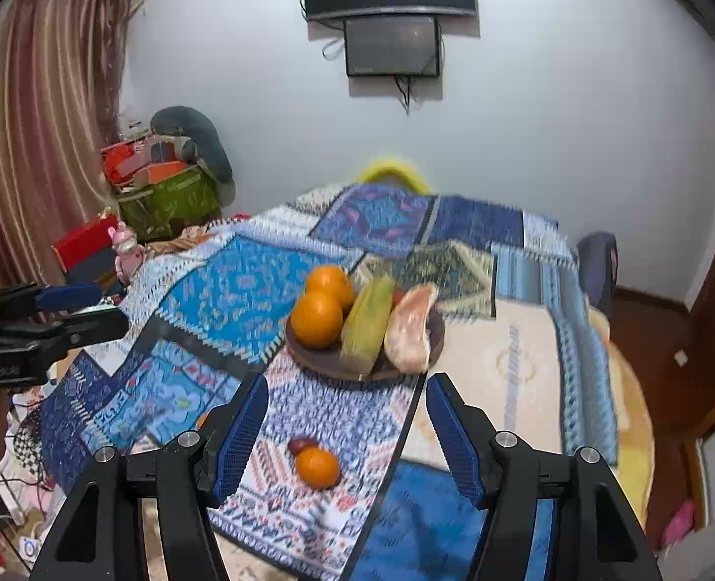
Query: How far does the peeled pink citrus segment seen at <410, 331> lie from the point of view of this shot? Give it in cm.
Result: 30.5
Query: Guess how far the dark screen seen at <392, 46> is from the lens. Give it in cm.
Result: 94.9
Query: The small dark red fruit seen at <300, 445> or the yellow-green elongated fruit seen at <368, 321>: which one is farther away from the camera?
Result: yellow-green elongated fruit
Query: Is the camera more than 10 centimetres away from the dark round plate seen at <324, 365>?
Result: Yes.
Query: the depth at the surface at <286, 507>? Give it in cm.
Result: 20.0
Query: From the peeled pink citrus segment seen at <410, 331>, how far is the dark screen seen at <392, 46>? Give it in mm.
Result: 1225
